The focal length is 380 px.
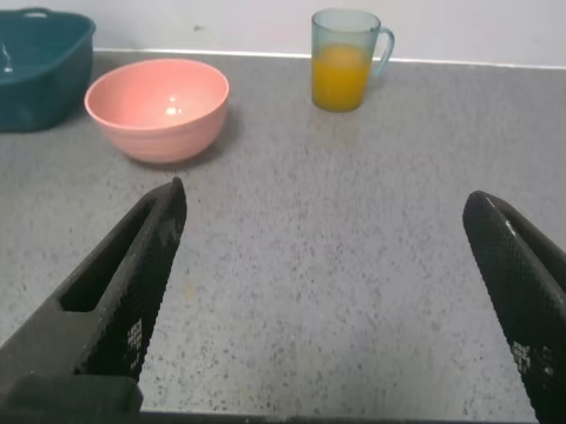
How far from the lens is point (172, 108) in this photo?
47.8 centimetres

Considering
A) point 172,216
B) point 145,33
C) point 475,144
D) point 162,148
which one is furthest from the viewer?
point 145,33

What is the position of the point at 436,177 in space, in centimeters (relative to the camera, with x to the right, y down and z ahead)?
(17.3, -3.9, 42.6)

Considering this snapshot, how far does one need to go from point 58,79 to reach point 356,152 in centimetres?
35.8

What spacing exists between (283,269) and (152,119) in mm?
265

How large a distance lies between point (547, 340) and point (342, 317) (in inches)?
9.12

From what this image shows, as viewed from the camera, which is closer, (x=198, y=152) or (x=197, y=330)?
(x=197, y=330)

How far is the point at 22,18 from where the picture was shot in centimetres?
54.8

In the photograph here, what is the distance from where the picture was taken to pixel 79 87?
19.44 inches

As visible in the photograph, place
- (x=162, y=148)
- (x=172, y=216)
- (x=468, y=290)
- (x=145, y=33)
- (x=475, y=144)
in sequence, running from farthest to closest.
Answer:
(x=145, y=33)
(x=475, y=144)
(x=162, y=148)
(x=468, y=290)
(x=172, y=216)

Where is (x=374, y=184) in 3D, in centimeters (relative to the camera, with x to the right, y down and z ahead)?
(10.0, -3.0, 41.8)

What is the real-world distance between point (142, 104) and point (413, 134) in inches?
13.29

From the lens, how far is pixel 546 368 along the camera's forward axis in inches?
3.13

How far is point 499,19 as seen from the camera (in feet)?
1.931

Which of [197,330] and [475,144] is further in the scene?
[475,144]

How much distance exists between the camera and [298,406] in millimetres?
256

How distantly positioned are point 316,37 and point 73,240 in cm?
35.2

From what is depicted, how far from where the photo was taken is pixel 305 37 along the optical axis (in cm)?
62.6

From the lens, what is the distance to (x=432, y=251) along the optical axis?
1.153ft

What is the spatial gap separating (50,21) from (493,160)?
0.625 m

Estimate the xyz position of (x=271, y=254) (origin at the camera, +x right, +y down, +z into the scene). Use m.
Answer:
(-0.010, 0.039, 0.347)

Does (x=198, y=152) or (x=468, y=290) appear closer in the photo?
(x=468, y=290)

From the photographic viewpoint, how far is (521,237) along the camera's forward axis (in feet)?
0.313
